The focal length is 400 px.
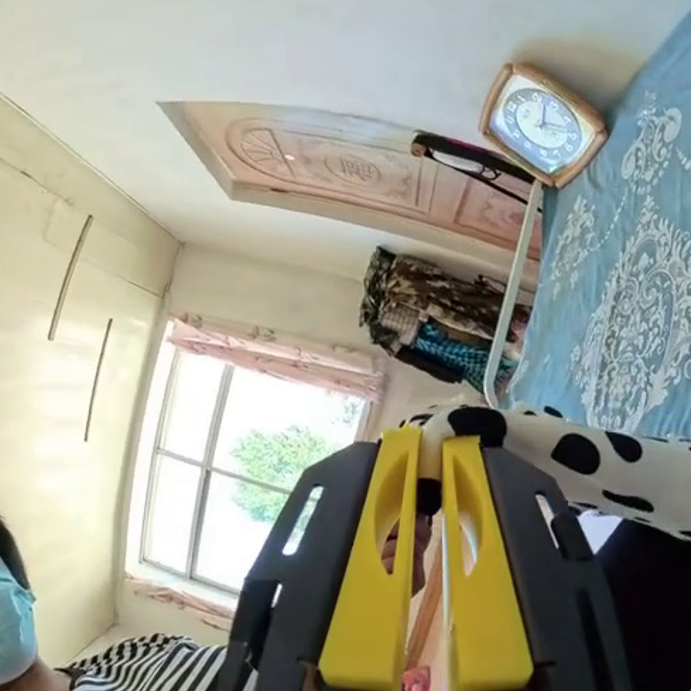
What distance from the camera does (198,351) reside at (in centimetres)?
367.5

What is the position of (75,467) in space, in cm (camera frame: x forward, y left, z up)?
(294.1, 237.2, -87.8)

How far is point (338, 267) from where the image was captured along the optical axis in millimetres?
3484

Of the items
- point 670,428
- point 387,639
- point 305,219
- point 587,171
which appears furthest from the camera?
point 305,219

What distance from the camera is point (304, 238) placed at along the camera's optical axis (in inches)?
121.66

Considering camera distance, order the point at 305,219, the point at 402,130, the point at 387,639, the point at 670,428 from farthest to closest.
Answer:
the point at 305,219, the point at 402,130, the point at 670,428, the point at 387,639

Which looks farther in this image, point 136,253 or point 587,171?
point 136,253

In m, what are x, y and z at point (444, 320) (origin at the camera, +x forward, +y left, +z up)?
(2.506, -0.624, 0.175)

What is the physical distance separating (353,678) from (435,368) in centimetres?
303.2

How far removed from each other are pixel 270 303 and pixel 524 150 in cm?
278.6

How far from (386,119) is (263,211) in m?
1.468

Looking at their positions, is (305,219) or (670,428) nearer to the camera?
(670,428)

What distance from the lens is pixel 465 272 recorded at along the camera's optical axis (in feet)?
8.761

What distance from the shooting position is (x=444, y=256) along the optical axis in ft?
8.475

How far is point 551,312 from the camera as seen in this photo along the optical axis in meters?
1.030

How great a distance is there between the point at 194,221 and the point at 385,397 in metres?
2.237

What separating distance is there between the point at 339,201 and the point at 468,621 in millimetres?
2669

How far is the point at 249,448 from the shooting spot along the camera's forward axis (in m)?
3.717

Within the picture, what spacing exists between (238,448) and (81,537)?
1757mm

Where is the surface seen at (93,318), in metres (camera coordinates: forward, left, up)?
(2.979, 2.047, 0.312)

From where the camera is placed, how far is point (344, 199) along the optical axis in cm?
250.4

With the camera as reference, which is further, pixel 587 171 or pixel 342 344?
pixel 342 344

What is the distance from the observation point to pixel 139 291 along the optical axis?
3.487 meters
